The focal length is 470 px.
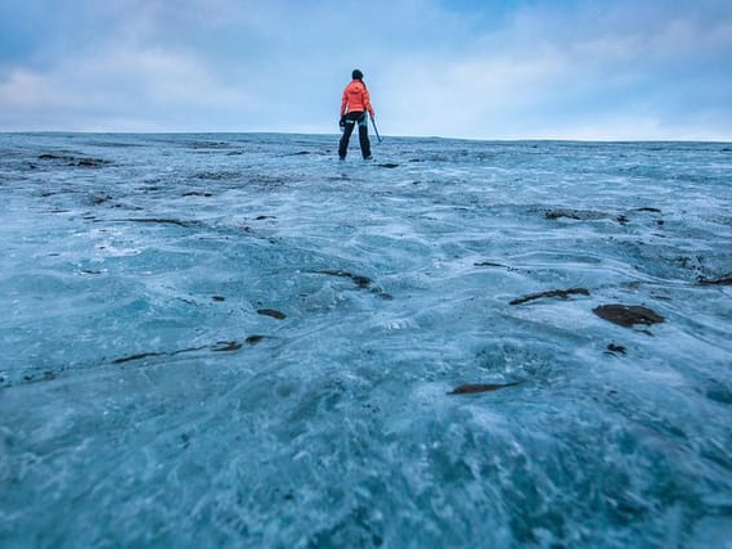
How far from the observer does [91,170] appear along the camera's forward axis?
34.4ft

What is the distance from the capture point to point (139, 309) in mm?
2471

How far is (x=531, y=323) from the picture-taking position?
92.5 inches

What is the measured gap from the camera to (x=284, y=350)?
2.07 meters

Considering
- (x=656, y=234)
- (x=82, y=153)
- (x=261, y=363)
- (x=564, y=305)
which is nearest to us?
(x=261, y=363)

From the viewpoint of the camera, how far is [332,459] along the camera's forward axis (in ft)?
4.51

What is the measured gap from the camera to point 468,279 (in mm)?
3080

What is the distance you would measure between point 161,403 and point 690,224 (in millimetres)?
5376

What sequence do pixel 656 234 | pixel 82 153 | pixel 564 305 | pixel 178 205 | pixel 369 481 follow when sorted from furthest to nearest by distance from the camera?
pixel 82 153, pixel 178 205, pixel 656 234, pixel 564 305, pixel 369 481

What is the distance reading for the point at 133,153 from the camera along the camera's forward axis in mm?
17071

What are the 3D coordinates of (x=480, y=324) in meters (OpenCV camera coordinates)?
(0.57, 0.25, 2.34)

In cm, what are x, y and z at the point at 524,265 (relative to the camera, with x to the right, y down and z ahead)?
(114, -7, 341)

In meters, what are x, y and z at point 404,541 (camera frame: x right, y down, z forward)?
(0.09, 0.64, 1.12)

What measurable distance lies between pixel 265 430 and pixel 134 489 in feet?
1.34

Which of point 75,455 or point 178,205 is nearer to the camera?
point 75,455

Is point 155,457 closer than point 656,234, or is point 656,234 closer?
point 155,457

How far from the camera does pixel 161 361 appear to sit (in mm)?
1937

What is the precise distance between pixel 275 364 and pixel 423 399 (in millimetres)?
635

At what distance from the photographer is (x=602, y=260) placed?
3565 millimetres

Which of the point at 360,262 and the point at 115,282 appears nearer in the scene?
the point at 115,282

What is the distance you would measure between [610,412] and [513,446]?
404 mm

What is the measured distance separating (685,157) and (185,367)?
19.2 meters

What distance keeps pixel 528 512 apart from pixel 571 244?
324 cm
